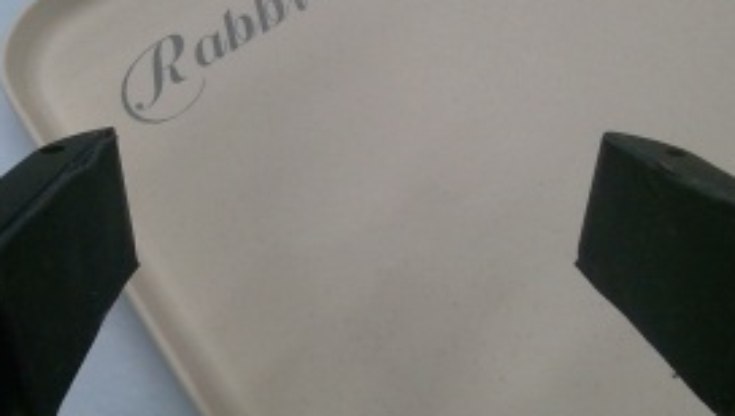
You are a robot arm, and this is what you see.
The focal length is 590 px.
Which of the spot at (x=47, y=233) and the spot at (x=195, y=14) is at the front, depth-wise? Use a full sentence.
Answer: Comparing the spot at (x=47, y=233) with the spot at (x=195, y=14), the nearer to the camera is the spot at (x=47, y=233).
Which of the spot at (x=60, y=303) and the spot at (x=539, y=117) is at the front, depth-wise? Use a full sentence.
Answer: Comparing the spot at (x=60, y=303) with the spot at (x=539, y=117), the nearer to the camera is the spot at (x=60, y=303).
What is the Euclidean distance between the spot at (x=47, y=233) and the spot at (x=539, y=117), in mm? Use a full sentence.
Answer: The distance from the spot at (x=47, y=233) to the spot at (x=539, y=117) is 160 millimetres.
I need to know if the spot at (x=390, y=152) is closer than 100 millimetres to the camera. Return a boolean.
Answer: false
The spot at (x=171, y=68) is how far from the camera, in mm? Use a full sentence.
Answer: From where the picture was taken, the spot at (x=171, y=68) is about 202 millimetres away.
